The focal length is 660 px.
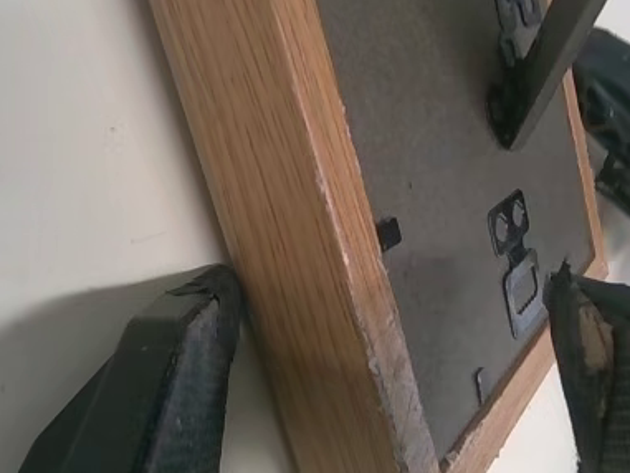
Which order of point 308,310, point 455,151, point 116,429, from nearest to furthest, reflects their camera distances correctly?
point 116,429 < point 308,310 < point 455,151

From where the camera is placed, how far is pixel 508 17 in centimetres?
14.3

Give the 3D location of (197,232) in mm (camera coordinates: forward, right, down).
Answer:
(102, -18, -1)

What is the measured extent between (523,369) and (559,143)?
0.060m

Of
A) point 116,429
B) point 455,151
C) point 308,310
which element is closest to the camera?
point 116,429

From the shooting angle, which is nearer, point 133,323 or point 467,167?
point 133,323

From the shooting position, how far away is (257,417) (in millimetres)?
109

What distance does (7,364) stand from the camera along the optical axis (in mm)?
79

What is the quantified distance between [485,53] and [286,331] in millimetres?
76

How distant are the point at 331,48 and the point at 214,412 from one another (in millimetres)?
55

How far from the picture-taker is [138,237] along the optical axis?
9.4cm

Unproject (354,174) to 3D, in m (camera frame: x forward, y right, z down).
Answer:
(0.095, 0.006, -0.009)

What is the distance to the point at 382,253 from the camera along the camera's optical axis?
0.314 ft

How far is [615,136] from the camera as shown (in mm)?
225

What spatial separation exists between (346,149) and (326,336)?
2.7cm

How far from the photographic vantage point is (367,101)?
100 millimetres

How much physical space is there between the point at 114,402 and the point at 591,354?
6.0 cm

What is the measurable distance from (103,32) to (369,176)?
0.140 feet

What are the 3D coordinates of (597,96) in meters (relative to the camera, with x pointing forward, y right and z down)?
(0.214, 0.094, -0.047)

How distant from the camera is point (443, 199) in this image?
0.118m

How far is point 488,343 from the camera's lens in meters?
0.129

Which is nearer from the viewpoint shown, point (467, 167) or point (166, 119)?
point (166, 119)

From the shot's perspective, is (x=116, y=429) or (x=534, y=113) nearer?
(x=116, y=429)
